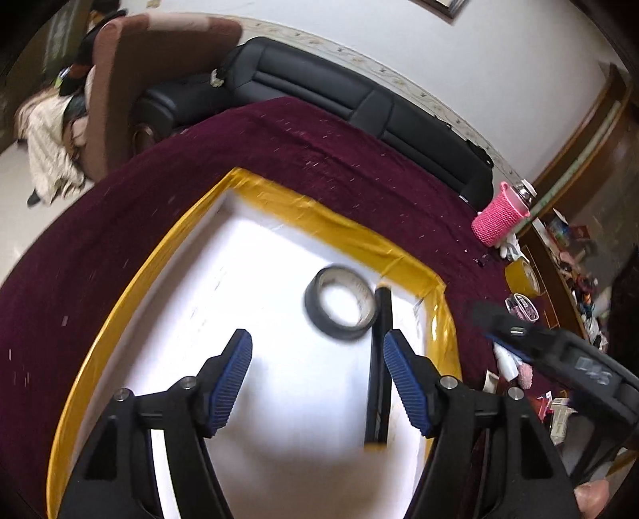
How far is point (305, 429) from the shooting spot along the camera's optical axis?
12.9 centimetres

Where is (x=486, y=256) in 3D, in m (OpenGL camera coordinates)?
(0.359, 0.026, -0.436)

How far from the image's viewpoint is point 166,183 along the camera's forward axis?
0.615 feet

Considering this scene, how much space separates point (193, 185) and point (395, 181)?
13.72 inches

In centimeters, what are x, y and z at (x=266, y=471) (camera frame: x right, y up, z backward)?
(-3.0, -11.7, -10.3)

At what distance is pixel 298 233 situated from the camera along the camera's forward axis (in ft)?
0.677

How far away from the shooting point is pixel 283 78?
3.443 ft

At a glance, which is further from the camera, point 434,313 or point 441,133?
point 441,133

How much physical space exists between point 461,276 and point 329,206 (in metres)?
0.231

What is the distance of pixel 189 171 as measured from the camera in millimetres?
209

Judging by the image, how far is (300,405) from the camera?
0.450ft

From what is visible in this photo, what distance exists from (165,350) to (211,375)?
67mm

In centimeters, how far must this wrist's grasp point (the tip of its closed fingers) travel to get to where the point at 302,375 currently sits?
4.2

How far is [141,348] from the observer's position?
0.111 meters

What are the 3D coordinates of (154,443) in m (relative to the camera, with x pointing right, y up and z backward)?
(-0.089, -0.095, -0.084)

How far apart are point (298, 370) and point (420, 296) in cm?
14.0

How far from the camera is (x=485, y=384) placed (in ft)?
0.706

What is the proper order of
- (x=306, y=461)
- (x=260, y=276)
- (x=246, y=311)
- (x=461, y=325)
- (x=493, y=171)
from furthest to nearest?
(x=493, y=171) > (x=461, y=325) > (x=260, y=276) > (x=246, y=311) > (x=306, y=461)

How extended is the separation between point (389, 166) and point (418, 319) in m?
0.356

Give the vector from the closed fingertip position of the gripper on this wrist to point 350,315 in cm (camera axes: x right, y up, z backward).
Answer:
(2.6, -0.3, -6.1)

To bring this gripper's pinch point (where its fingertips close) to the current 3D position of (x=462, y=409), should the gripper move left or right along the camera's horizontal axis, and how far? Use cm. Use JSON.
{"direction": "right", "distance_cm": 4.6}

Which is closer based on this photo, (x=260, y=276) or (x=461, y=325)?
(x=260, y=276)

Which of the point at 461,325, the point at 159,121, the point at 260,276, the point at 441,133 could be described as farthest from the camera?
the point at 441,133

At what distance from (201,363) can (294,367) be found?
0.197 feet

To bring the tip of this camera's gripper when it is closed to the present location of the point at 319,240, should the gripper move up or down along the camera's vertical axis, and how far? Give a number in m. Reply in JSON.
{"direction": "up", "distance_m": 0.059}

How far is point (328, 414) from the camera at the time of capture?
0.460 ft
